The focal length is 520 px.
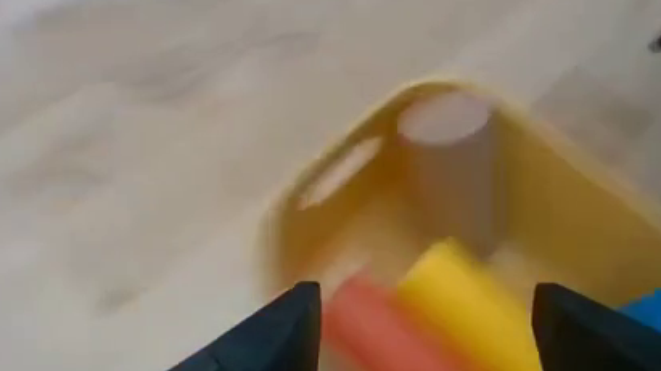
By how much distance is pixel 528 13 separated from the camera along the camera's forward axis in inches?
11.20

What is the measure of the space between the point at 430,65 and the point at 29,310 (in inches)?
7.95

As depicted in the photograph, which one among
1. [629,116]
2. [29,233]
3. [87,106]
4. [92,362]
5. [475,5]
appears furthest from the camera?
[475,5]

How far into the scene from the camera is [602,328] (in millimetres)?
76

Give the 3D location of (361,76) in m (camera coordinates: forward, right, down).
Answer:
(0.255, 0.015, -0.052)

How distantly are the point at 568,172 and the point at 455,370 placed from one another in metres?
0.078

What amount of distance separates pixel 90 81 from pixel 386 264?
15.2cm

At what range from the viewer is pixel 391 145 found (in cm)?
19.5

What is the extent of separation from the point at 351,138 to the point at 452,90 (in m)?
0.040

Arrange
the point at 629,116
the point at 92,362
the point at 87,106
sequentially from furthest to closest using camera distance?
1. the point at 629,116
2. the point at 87,106
3. the point at 92,362

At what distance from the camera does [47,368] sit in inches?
7.27

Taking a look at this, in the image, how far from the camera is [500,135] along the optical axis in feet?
0.600

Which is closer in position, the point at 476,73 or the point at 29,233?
the point at 29,233

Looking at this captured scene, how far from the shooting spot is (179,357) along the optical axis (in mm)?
189

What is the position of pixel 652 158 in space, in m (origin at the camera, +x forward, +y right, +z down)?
(0.247, 0.160, -0.014)

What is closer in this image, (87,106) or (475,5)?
(87,106)

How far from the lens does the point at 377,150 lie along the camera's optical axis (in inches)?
7.52

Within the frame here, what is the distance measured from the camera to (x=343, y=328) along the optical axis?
16.8 cm

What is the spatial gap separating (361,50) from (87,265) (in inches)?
6.15

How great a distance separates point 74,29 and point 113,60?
0.025 metres

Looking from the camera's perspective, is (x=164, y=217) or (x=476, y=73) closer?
(x=164, y=217)

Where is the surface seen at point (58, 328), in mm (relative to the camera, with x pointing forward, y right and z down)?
(191, -97, 52)

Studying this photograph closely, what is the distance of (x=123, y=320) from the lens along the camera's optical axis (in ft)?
0.636
